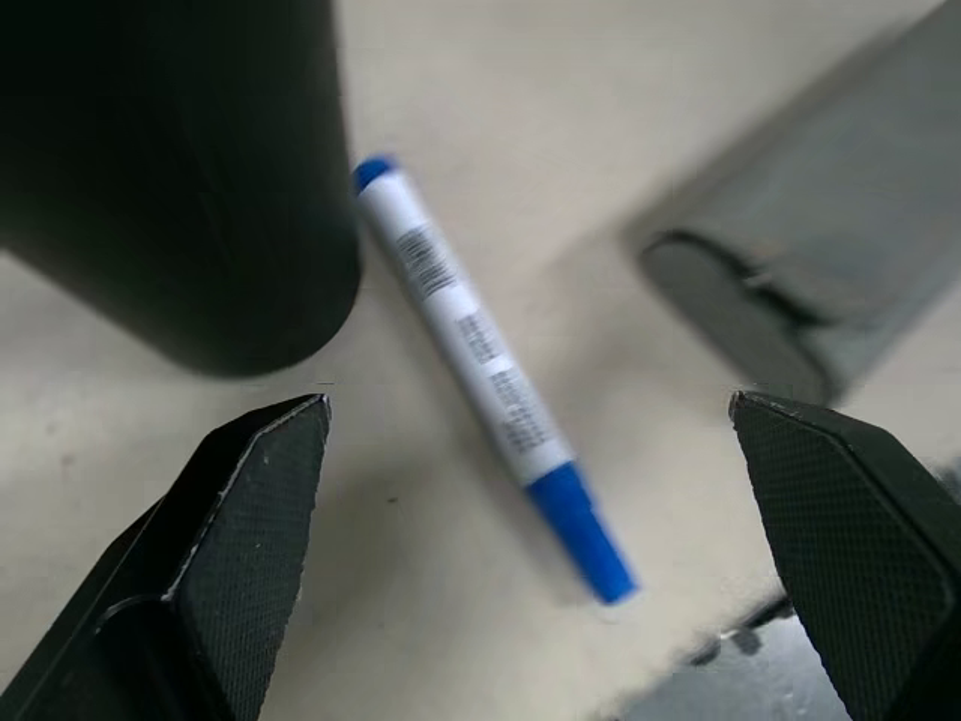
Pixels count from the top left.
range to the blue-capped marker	147 mm.
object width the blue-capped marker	15 mm.
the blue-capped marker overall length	134 mm.
